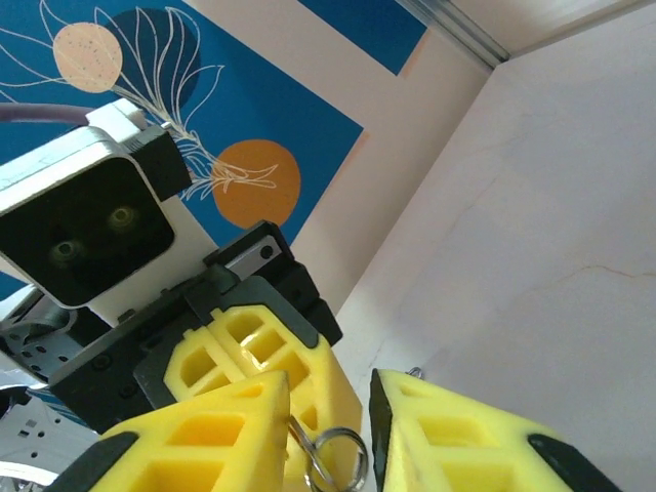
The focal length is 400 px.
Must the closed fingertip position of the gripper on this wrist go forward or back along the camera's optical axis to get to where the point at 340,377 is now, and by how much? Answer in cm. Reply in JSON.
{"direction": "forward", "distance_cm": 2.8}

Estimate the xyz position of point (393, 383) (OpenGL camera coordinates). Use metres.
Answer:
(0.014, -0.028, -0.081)

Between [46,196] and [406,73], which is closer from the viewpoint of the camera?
[46,196]

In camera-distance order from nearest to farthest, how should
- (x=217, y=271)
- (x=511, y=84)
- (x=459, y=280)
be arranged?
(x=217, y=271) → (x=459, y=280) → (x=511, y=84)

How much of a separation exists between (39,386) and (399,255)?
0.482m

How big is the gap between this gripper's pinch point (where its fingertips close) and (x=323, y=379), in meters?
0.021

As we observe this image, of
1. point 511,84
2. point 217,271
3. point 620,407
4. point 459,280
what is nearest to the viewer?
point 217,271

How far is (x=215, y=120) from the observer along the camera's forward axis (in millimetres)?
673

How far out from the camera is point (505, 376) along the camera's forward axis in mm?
333

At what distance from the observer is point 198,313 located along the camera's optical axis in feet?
0.460

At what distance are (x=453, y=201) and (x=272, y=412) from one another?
0.542 m

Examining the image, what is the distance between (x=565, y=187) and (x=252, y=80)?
0.502 meters

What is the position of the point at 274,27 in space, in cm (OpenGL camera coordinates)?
(-8.5, 35.9, -65.6)

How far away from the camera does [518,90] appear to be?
1.881 feet

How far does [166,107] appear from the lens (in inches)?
25.87

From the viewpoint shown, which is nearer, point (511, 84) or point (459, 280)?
point (459, 280)

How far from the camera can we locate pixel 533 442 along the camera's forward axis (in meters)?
0.061

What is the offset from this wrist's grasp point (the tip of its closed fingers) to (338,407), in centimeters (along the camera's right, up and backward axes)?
(0.2, -1.2, -1.9)

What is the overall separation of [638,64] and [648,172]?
0.497 ft

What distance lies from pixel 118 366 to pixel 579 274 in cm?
33.4

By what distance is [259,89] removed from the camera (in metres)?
0.674

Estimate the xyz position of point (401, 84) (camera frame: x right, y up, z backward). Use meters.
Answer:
(0.133, 0.285, -0.709)

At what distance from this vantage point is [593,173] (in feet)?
1.204

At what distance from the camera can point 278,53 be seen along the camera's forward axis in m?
0.666

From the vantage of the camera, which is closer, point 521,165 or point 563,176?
point 563,176

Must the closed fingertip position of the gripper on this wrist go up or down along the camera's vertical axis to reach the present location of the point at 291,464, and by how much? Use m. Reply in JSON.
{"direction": "down", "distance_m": 0.022}

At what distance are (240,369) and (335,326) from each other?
76 mm
